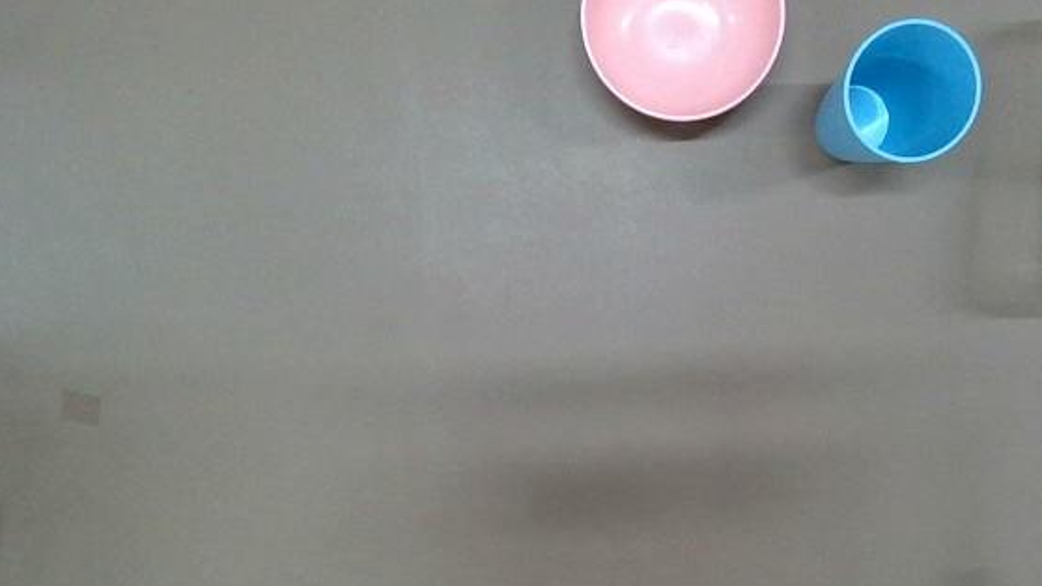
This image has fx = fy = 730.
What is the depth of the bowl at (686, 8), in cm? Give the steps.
Real span ≈ 13.6 cm
Opposite edges: (581, 13), (785, 13)
Span in the image = 785 − 581 = 204 px
Depth = focal length × real span / span in the image = 730 × 13.6 / 204 = 48.7 cm
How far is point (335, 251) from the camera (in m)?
0.549
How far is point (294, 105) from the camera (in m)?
0.534
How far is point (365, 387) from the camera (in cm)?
56.3
